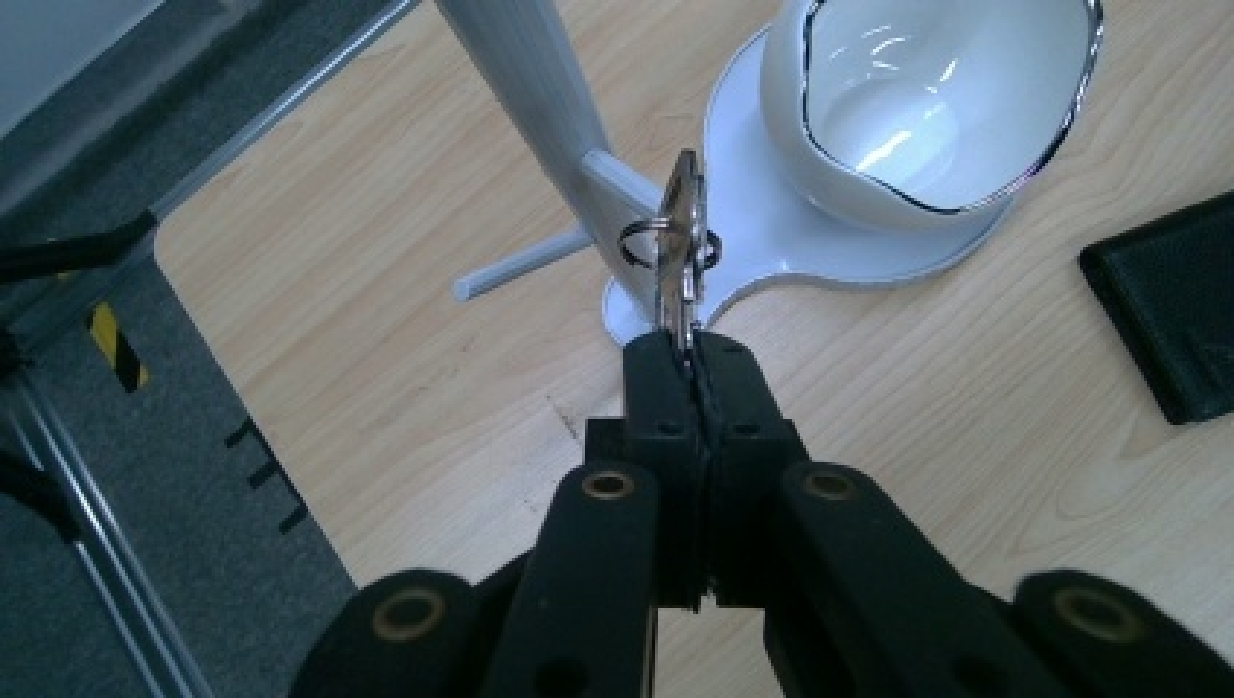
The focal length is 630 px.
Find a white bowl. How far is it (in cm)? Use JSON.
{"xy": [924, 91], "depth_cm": 33.0}
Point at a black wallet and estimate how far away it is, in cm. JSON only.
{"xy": [1159, 269], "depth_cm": 30.1}
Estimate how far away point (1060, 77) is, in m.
0.27
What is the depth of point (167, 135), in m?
1.17
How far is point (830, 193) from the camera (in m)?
0.28
